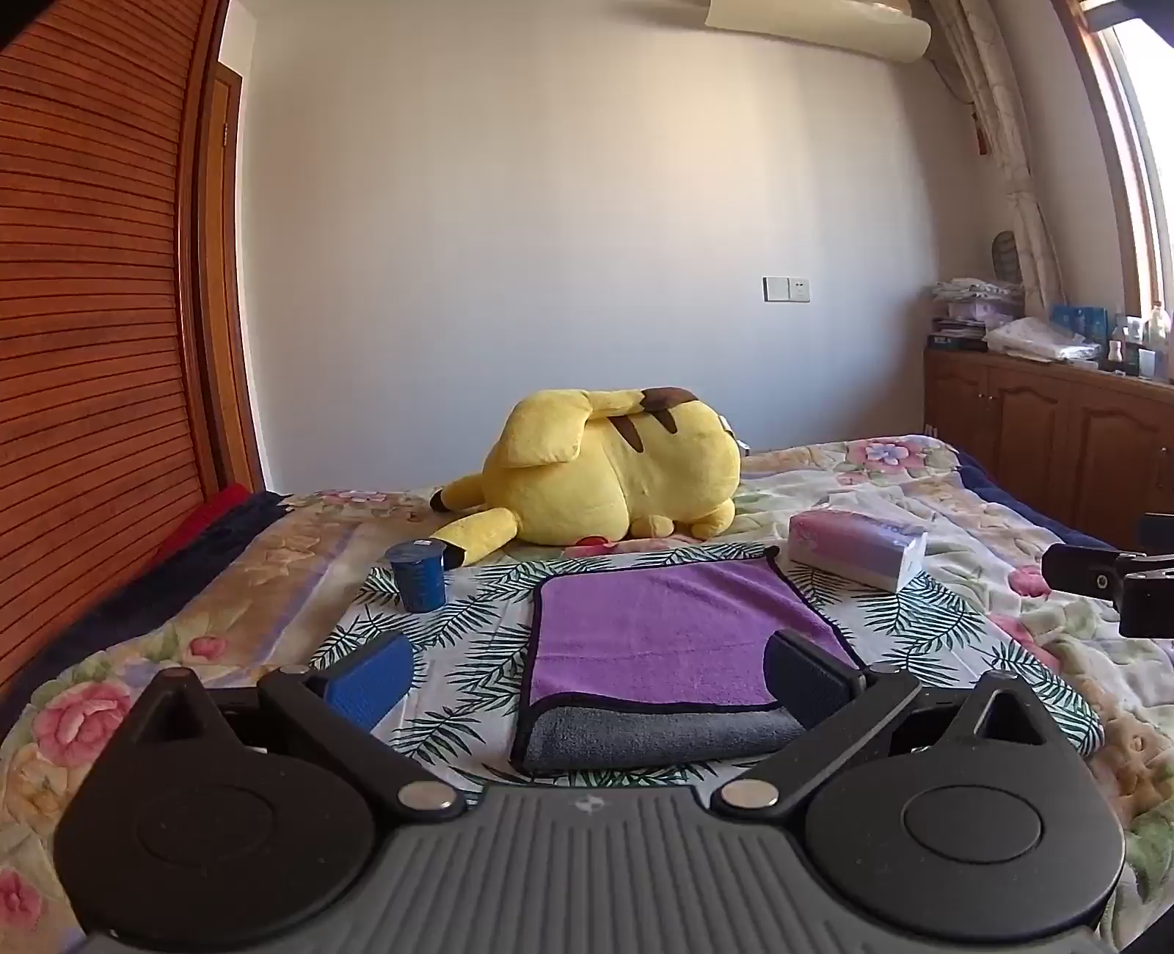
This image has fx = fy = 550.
(1) Which way would a fan aimed from the tissue pack at the blue cup push the air, left or right as seen by the camera?
Solution: left
(2) If I flick the tissue pack sideways toward whichever left-or-right border of the image is closest, does it go left or right?
Solution: right
(3) Sliding the yellow plush toy toward the blue cup? Push it left or right, as the camera sees it?
Solution: left
